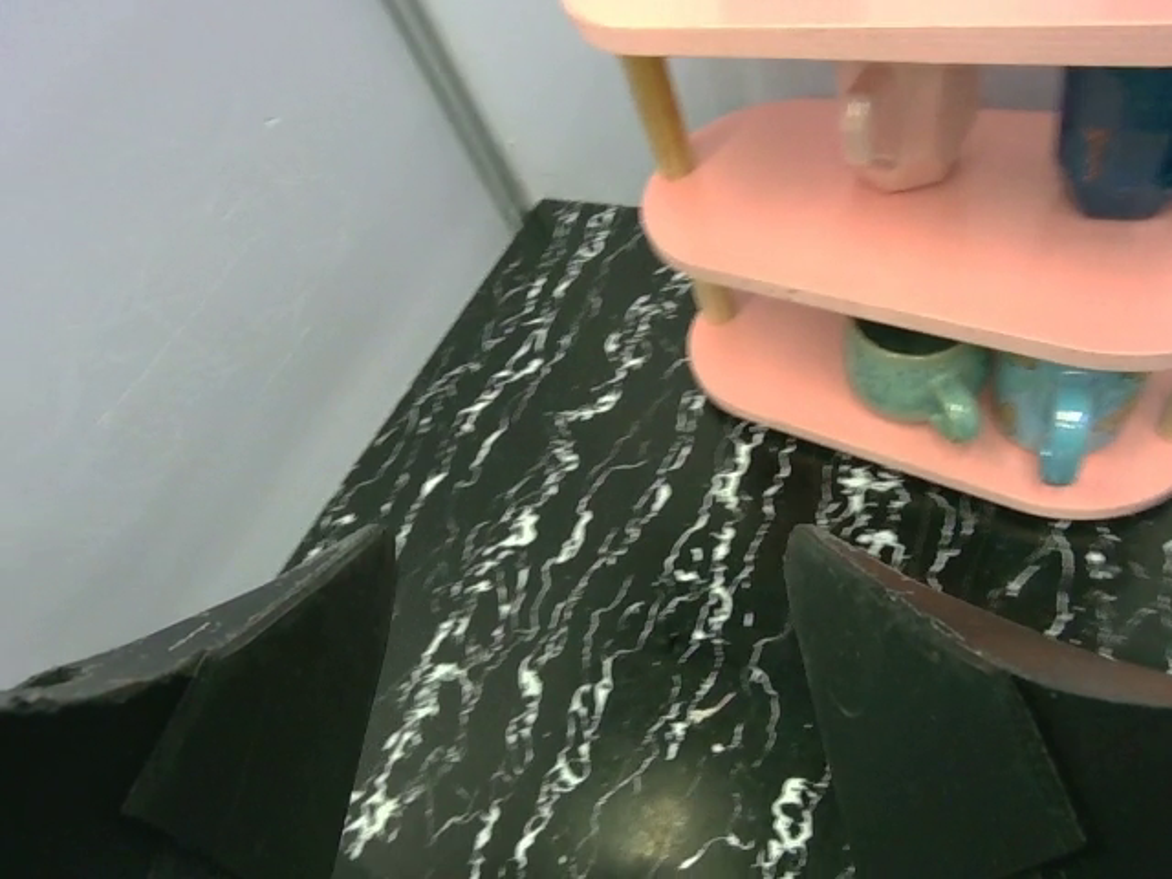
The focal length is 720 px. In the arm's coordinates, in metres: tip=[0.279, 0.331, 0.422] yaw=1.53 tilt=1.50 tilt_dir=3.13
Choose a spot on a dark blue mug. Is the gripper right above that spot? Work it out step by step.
Dark blue mug: pixel (1117, 108)
Going straight down, the gripper lands at: (825, 823)
Error right in the picture ≈ 0.217 m
Error up in the picture ≈ 0.254 m
Picture right, in the arm's axes = (cos(yaw), sin(yaw)) = (cos(1.53), sin(1.53)) = (0.041, 0.999)
Picture up, in the arm's axes = (-sin(yaw), cos(yaw)) = (-0.999, 0.041)
Move = error right × picture right + error up × picture up = 0.217 × (0.041, 0.999) + 0.254 × (-0.999, 0.041) = (-0.245, 0.227) m
New position = tip + move = (0.279, 0.331) + (-0.245, 0.227) = (0.034, 0.558) m
Distance to move = √((-0.245)² + 0.227²) = 0.334 m
Lined up (within 0.02 m)? 0.334 ≥ 0.02, so no
